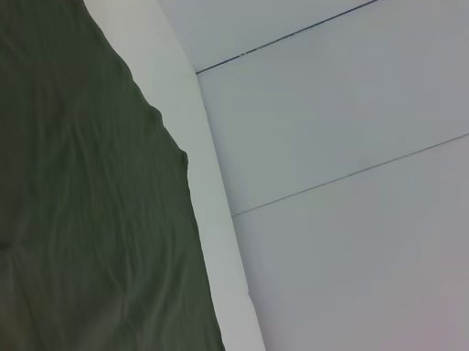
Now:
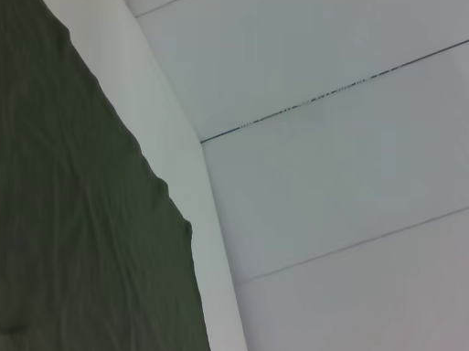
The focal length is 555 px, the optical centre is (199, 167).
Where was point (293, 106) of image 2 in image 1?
[291, 33]
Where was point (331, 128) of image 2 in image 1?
[331, 55]
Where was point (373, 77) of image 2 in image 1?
[375, 0]
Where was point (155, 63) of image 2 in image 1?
out of view
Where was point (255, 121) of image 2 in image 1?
[252, 49]
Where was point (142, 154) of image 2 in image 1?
[133, 80]
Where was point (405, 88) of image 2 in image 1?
[408, 11]
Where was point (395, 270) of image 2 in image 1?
[393, 197]
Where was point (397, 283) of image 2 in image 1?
[394, 211]
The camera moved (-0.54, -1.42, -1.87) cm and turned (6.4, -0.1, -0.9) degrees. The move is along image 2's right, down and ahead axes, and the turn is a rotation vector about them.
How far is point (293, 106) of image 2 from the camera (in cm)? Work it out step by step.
In image 1: (291, 33)
Lens distortion: small
Corrected for the turn = (291, 33) rotated by (-6.4, 0.1, 0.9) degrees = (292, 99)
Parallax in y = 99 - 106 = -7 px, too small to triangulate
Estimated depth ≈ 130.9 cm
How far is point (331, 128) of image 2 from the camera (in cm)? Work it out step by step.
In image 1: (331, 55)
Lens distortion: small
Corrected for the turn = (331, 55) rotated by (-6.4, 0.1, 0.9) degrees = (331, 120)
Parallax in y = 120 - 128 = -8 px, too small to triangulate
Estimated depth ≈ 124.5 cm
